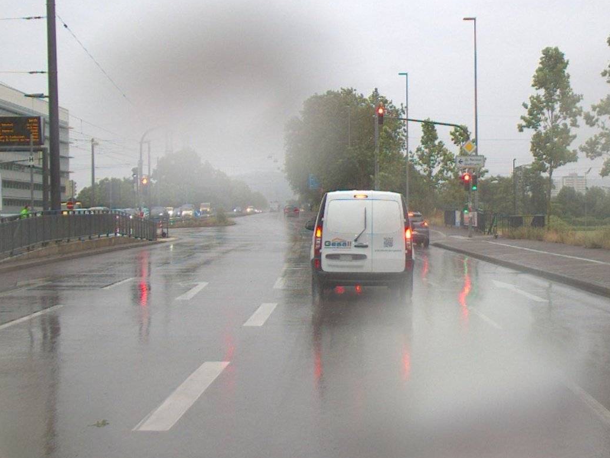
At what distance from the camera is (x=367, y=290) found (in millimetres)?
15689

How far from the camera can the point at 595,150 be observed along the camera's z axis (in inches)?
1270

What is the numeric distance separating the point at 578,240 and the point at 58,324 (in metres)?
24.6

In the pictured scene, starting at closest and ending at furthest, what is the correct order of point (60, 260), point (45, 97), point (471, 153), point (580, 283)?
point (580, 283) < point (60, 260) < point (45, 97) < point (471, 153)

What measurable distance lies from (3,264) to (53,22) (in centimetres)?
1021

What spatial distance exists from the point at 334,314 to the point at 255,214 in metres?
2.05

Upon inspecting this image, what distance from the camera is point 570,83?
4438cm

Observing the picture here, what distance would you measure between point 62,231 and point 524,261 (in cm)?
1386

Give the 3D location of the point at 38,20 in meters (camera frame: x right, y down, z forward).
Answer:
(-8.35, -6.27, 31.12)

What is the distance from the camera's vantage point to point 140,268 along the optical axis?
4310 cm

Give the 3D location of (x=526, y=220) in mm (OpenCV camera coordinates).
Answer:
(11710, -424, 49720)

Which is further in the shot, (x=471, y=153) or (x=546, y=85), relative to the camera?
(x=471, y=153)

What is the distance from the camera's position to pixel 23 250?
2671 centimetres

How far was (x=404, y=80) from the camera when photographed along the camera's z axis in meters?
50.3

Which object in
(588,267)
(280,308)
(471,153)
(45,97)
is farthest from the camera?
(471,153)

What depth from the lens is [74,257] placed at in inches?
1129

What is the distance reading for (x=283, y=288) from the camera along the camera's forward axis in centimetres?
1573

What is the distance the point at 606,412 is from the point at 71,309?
9266 mm

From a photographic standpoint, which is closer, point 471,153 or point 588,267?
point 588,267

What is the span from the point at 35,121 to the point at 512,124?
91.8ft

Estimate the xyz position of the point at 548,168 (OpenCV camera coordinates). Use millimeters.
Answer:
(11309, -2668, 43453)

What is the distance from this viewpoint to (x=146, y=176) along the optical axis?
1979 inches

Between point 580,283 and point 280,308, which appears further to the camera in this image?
point 580,283
